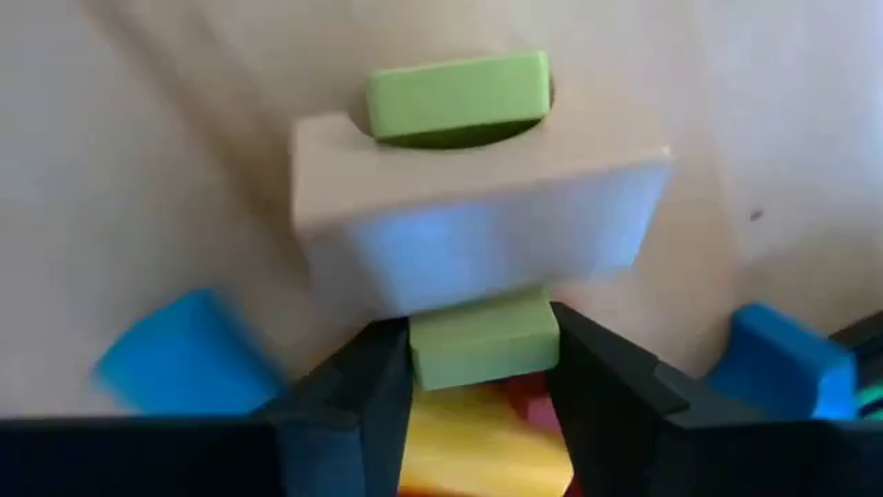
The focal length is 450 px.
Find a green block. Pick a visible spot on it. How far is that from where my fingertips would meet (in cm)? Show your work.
Where the fingertips would meet: at (486, 325), depth ≈ 10.9 cm
Green block: at (486, 340), depth ≈ 8.5 cm
Forward = object depth - fingertip depth = 8.5 - 10.9 = -2.4 cm
Right of the fingertips ≈ -0.2 cm
Down from the fingertips ≈ -0.1 cm
Total distance = √(forward² + right² + down²) = √((-2.4)² + (-0.2)² + (-0.1)²) = 2.4 cm
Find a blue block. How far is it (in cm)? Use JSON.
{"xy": [782, 370], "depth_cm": 12.4}
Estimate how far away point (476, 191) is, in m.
0.070
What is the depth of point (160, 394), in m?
0.102
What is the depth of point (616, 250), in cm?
8.7
